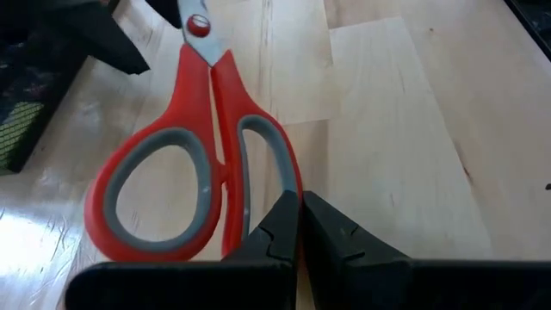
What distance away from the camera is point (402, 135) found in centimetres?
12.1

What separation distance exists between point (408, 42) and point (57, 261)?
205 millimetres

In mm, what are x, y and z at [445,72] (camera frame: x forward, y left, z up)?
(133, -81, 41)

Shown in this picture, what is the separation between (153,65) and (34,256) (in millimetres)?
129

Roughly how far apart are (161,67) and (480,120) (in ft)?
0.613

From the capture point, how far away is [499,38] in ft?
0.445

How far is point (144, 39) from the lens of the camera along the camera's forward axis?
0.212 m

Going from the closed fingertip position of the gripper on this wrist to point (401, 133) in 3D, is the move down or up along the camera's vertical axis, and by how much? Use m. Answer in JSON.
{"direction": "up", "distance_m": 0.029}

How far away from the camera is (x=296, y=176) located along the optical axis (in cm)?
11.1

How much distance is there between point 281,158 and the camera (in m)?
0.114

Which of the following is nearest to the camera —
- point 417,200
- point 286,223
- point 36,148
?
point 286,223

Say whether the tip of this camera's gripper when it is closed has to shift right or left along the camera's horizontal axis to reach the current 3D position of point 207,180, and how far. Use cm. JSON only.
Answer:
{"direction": "left", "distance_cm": 3.5}

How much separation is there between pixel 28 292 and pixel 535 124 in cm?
22.8

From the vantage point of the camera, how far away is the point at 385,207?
0.108 m

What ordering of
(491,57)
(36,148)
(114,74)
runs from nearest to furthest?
(491,57), (36,148), (114,74)

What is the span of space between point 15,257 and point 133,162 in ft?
0.341

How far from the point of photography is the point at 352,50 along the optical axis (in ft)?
0.506

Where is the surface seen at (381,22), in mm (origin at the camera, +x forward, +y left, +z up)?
(160, -60, 77)

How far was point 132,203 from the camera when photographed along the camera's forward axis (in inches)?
5.41

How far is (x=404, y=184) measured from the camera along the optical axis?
0.362 ft

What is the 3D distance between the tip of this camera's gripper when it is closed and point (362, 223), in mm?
24

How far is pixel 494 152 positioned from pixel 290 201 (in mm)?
84

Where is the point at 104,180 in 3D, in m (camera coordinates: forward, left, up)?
(0.084, 0.053, -0.007)

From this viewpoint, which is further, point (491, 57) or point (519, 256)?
point (491, 57)

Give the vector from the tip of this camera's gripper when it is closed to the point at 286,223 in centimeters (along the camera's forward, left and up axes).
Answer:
(-3.3, 0.8, 0.1)

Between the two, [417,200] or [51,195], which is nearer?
[417,200]

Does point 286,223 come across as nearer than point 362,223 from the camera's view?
Yes
